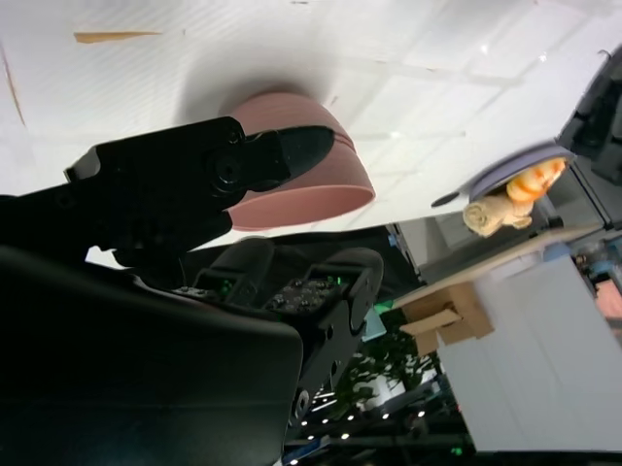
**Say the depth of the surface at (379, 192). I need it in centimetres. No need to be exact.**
Around 62 cm.

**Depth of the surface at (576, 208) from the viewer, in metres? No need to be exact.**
Around 2.01 m.

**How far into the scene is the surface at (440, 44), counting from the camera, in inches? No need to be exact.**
Around 13 in.

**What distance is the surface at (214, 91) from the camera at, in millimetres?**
Around 283 mm.

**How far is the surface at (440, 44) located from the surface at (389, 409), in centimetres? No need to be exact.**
Around 448 cm.

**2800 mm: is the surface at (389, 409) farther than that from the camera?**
Yes.

